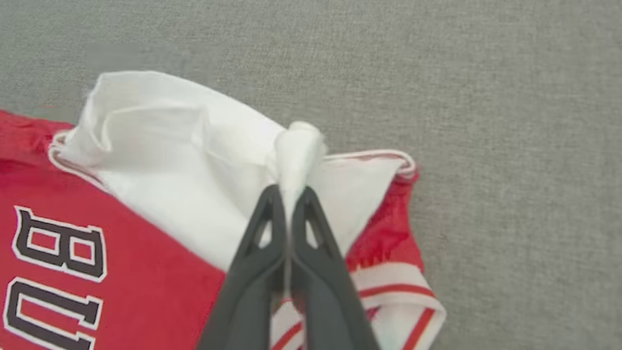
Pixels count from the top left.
Input: Estimate how far from the lens the jersey seen at [144, 265] is. [mm] Leave out the unit.
Output: 179
Input: The spot at pixel [588, 145] or the spot at pixel [35, 61], farther from camera?
Output: spot at pixel [35, 61]
Input: Find the depth of the spot at pixel [619, 227]. [mm] Leave out the unit.
Output: 159
Input: What is the depth value of the spot at pixel [502, 270]? [mm] Leave out the unit.
Output: 159
Input: If I'm looking through this camera, how far away is the spot at pixel [91, 6]? [mm] Leave out the unit.
Output: 277
Input: Report the depth value at the spot at pixel [494, 257]. [mm] Leave out the unit.
Output: 161
Input: Guess how far the spot at pixel [264, 35] is from the lens. [mm] Leave out the unit.
Output: 233
